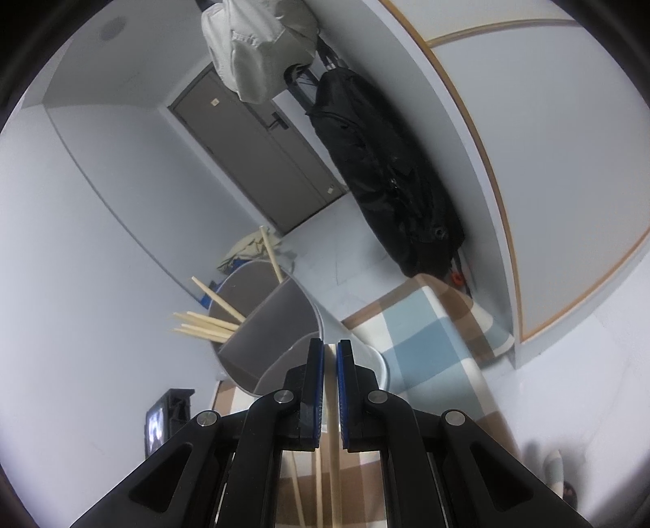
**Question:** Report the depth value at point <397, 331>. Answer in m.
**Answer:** 0.298m

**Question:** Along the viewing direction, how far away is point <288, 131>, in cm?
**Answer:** 206.2cm

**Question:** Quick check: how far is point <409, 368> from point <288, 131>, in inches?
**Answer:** 95.3in

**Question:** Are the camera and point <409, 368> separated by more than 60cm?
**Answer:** nope

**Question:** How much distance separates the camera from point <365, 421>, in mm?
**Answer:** 72mm

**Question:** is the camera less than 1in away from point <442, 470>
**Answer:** nope

